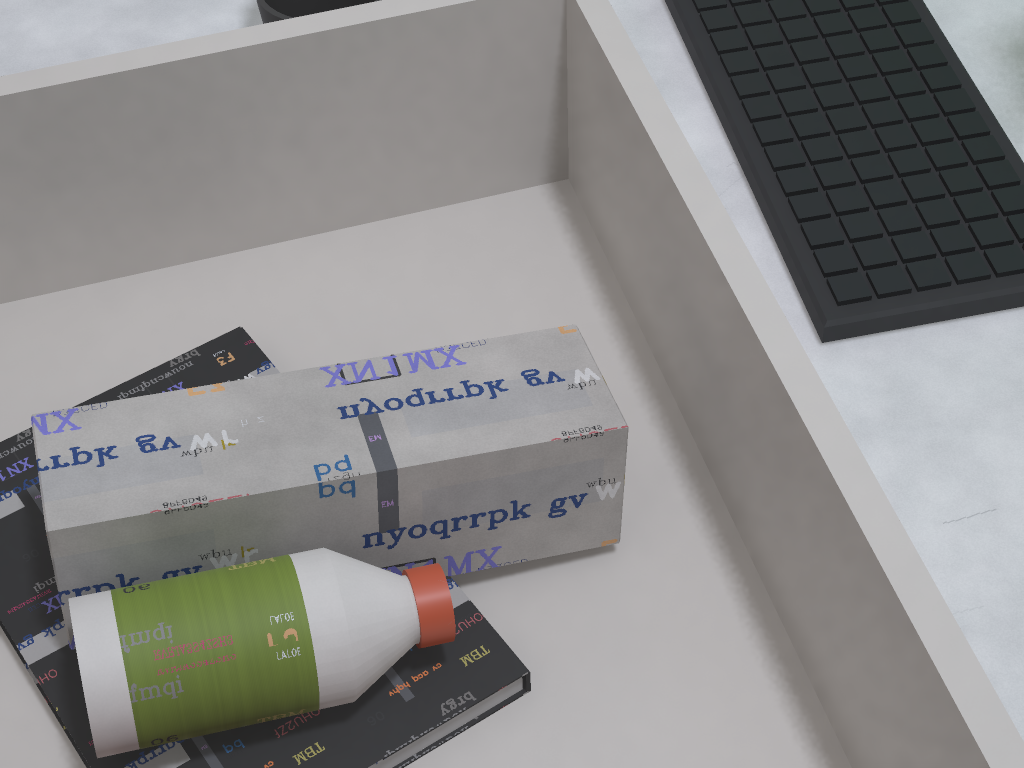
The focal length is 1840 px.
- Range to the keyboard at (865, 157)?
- approx. 0.899 m
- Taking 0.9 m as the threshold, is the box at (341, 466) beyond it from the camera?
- no
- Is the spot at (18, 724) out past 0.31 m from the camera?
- yes
